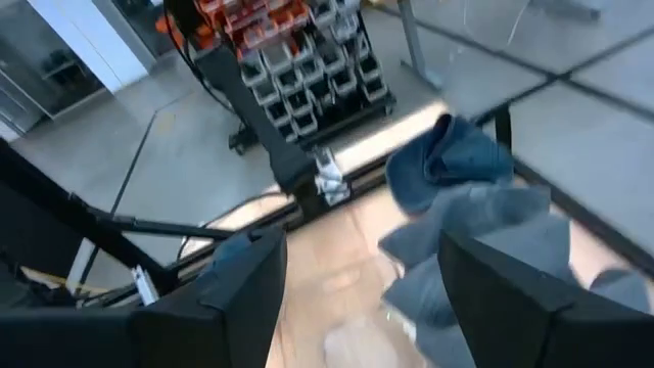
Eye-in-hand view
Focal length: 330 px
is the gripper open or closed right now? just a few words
open, fingers spread apart
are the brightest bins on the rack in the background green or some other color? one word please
orange
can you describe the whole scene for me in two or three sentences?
two black gripper fingers reach in over a light wooden tabletop with a dark-framed edge, and some crumpled blue and grey-blue fabric lies on the right side. past the table there's a grey floor with dark lines and a wheeled rack full of small bins. the view is tilted and a bit blurry.
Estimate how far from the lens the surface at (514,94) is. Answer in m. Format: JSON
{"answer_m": 2.0}
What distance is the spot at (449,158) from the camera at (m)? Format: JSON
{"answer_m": 0.6}
